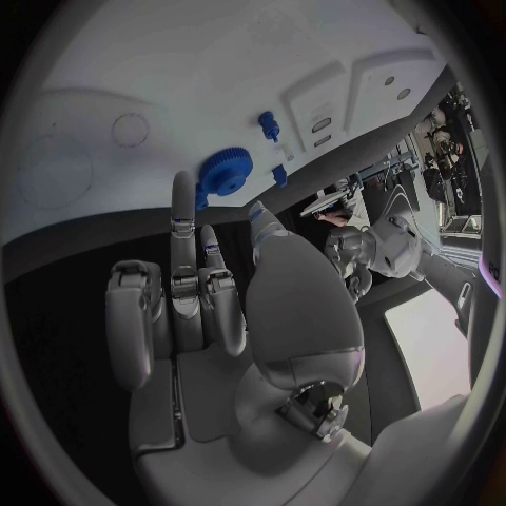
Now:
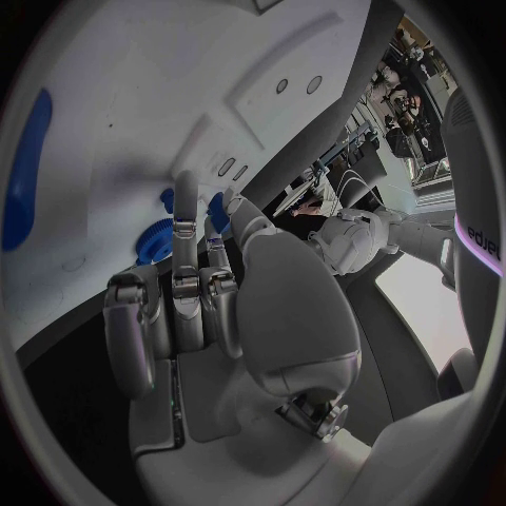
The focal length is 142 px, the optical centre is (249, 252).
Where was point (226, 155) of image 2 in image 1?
[329, 112]
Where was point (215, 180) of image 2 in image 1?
[306, 134]
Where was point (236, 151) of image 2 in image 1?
[336, 114]
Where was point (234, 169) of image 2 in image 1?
[323, 132]
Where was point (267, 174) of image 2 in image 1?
[326, 161]
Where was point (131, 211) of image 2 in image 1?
[232, 107]
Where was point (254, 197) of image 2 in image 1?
[305, 181]
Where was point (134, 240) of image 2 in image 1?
[206, 154]
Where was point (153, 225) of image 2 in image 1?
[234, 146]
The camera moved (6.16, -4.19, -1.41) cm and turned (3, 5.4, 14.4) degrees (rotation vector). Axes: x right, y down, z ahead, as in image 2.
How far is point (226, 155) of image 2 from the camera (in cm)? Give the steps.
Same point in image 1: (329, 112)
Lens distortion: too large to triangulate
Depth ~ 12.6 cm
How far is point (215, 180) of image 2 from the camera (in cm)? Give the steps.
Same point in image 1: (306, 134)
Lens distortion: too large to triangulate
Depth ~ 15.2 cm
